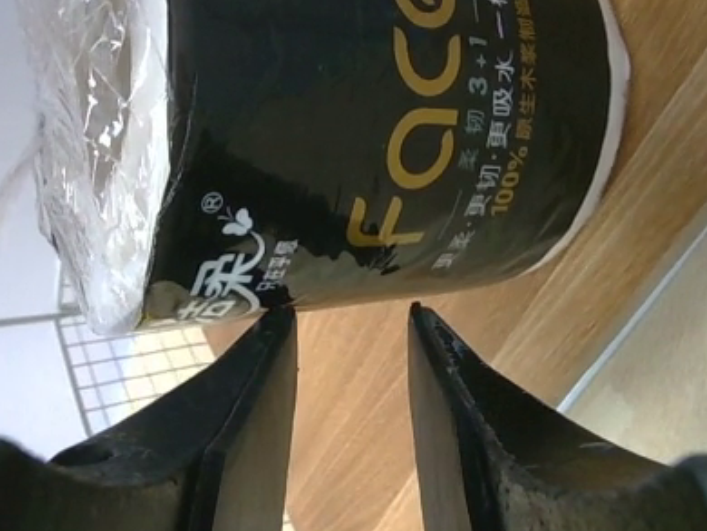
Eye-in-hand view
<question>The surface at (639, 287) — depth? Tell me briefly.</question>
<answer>The range from the camera to the surface at (639, 287) is 16.8 cm.</answer>
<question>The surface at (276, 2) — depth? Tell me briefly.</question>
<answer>The range from the camera to the surface at (276, 2) is 10.6 cm.</answer>
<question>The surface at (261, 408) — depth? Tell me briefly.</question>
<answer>The range from the camera to the surface at (261, 408) is 10.0 cm.</answer>
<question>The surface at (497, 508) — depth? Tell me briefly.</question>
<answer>The range from the camera to the surface at (497, 508) is 6.4 cm.</answer>
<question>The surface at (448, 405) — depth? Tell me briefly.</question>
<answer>The range from the camera to the surface at (448, 405) is 9.4 cm.</answer>
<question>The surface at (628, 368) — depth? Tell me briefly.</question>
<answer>The range from the camera to the surface at (628, 368) is 18.1 cm.</answer>
